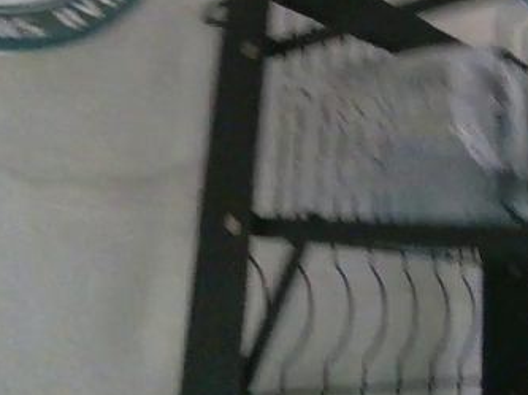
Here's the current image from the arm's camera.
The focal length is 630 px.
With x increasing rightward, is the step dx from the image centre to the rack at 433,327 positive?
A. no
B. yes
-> B
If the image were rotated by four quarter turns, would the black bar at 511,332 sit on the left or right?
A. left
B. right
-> B
